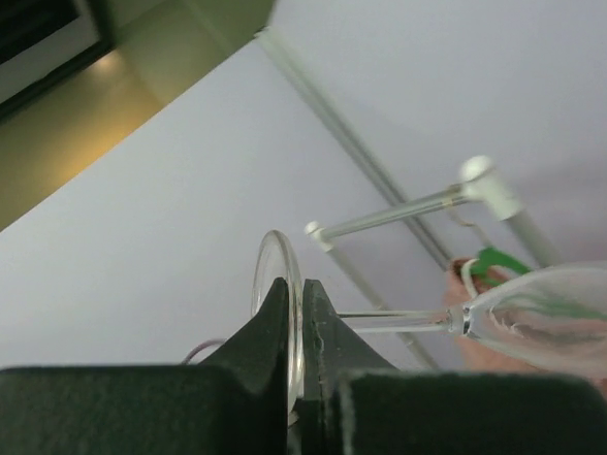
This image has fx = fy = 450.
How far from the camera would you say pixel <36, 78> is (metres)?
2.141 metres.

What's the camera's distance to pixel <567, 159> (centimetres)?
56.8 centimetres.

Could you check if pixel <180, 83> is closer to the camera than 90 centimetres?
No.

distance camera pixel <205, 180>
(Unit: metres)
0.879 metres.

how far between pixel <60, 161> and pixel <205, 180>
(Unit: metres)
1.652 metres.

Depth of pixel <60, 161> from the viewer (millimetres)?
2173 millimetres.

